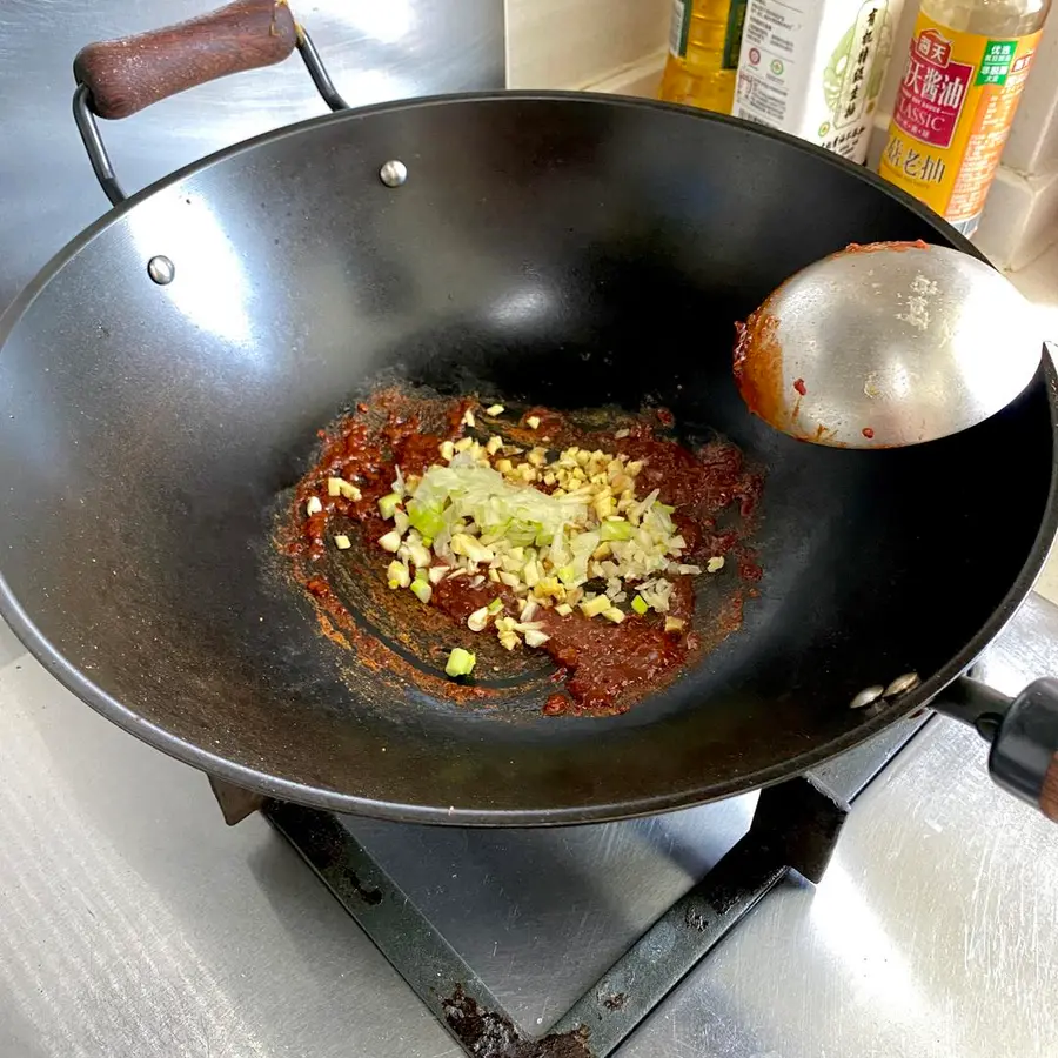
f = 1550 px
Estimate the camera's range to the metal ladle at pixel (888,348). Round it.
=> 21 inches.
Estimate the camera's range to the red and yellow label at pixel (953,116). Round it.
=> 27 inches.
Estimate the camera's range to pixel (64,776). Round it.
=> 25 inches.
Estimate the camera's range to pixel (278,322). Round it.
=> 27 inches.
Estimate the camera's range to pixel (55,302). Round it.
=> 23 inches.
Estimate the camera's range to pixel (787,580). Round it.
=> 25 inches.
